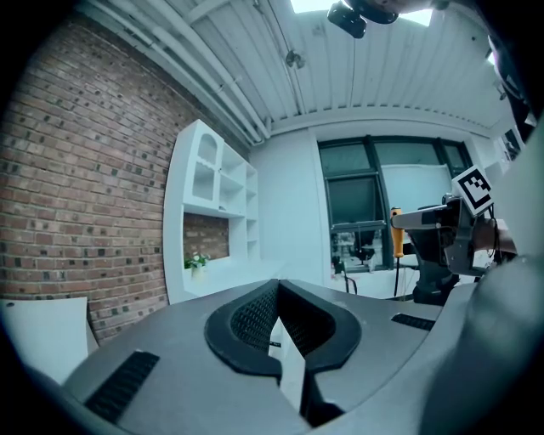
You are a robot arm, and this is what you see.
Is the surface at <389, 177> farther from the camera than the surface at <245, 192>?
Yep.
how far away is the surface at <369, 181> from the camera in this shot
1.75 m.
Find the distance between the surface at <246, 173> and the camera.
1.59 m.
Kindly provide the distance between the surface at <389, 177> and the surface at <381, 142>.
0.68 m.
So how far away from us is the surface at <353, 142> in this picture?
1.84 m.
